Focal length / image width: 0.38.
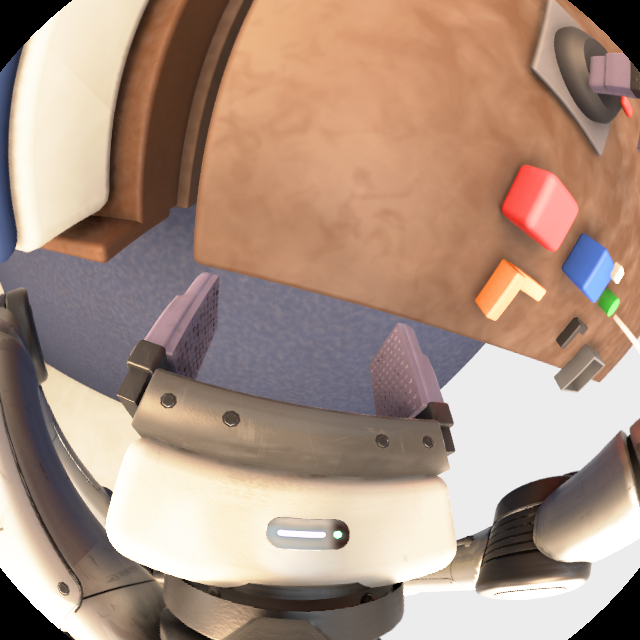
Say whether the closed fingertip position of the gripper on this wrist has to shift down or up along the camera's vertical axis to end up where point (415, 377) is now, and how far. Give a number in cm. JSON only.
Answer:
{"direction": "down", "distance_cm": 2.2}

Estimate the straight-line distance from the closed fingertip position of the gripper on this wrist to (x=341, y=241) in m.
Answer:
0.092

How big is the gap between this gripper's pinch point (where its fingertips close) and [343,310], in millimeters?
1191

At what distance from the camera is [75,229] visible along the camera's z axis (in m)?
0.437

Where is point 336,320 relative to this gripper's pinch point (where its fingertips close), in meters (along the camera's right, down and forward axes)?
(0.101, 0.000, 1.229)

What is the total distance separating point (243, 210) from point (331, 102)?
0.105 m

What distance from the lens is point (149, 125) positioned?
391 millimetres

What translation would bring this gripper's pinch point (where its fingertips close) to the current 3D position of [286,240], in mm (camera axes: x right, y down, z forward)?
(-18, -67, 58)

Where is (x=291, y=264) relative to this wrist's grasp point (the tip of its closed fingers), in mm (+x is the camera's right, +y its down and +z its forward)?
(-15, -50, 72)

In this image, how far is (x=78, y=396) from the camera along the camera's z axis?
6.712 ft

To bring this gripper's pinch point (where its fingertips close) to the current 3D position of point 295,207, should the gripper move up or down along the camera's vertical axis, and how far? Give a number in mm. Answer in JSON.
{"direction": "up", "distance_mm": 88}

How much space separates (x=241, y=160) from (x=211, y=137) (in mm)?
32

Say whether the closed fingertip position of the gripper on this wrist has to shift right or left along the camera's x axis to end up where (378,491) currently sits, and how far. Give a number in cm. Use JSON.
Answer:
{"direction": "right", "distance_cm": 2.4}

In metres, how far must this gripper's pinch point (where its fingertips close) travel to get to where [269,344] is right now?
1.405

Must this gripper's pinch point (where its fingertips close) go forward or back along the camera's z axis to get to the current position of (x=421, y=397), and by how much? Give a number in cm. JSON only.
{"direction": "back", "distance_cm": 4.0}

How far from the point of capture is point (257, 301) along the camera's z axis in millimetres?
1280

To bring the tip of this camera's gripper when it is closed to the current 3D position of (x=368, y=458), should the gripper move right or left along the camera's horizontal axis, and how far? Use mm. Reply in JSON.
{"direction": "right", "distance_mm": 22}

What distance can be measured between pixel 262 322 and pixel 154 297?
0.714 meters

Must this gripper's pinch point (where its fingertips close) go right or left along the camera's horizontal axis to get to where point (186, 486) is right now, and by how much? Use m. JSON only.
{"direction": "left", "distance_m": 0.020}

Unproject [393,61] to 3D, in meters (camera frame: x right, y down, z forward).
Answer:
(0.050, -0.176, 0.093)
